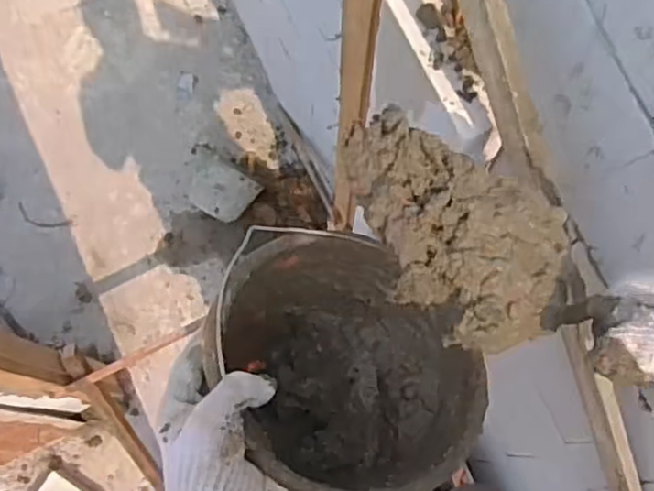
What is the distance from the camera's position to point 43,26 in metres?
2.296

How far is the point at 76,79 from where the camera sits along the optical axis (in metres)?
2.311

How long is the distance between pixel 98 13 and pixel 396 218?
2.159 m

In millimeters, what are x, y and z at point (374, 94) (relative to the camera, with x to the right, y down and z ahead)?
(69, -203, 1030)

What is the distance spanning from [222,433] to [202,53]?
81.26 inches

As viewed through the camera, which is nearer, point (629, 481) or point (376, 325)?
point (376, 325)

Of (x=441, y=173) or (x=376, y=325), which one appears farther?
(x=376, y=325)

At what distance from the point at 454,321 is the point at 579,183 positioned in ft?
1.363

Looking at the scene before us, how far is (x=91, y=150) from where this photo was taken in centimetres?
227.3

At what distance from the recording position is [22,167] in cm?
223.1

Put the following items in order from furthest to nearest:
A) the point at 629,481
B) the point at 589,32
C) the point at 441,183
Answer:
1. the point at 629,481
2. the point at 589,32
3. the point at 441,183

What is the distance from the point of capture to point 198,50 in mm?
2376

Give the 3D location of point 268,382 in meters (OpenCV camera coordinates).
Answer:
(-0.044, 0.108, 0.518)

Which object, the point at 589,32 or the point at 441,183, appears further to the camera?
the point at 589,32

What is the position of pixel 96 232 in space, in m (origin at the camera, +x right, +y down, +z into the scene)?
(-0.721, -0.023, 2.219)

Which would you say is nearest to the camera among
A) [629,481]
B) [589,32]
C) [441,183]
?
[441,183]

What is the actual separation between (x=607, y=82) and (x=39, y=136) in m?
1.998

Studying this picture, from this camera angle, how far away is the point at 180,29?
236.3cm

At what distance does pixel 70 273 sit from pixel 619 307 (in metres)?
2.108

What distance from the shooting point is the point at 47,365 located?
5.070ft

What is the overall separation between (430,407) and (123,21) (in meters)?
2.002

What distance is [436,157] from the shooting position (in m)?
0.409

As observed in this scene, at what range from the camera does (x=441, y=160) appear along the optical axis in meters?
0.409
